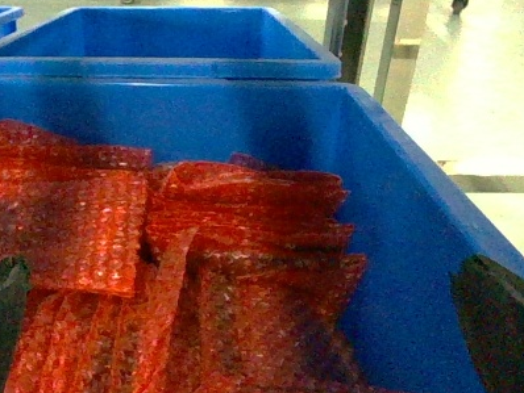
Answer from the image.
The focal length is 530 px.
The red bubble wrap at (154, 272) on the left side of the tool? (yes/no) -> Yes
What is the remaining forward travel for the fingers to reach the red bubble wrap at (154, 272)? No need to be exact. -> 18 centimetres
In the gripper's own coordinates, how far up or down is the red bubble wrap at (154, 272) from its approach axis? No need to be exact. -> Down by 17 centimetres
